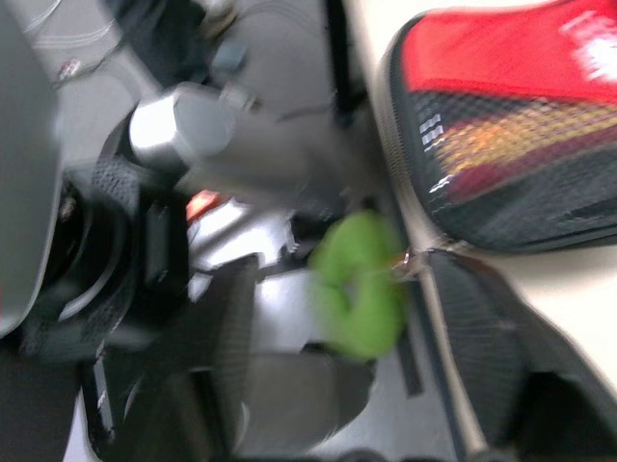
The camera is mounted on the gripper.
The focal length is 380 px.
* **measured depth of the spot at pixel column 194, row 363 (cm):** 6.6
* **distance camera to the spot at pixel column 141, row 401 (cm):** 6.1
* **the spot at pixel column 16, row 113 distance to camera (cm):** 11.6
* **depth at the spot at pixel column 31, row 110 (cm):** 12.2
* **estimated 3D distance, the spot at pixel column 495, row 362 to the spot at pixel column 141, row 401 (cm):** 6.3
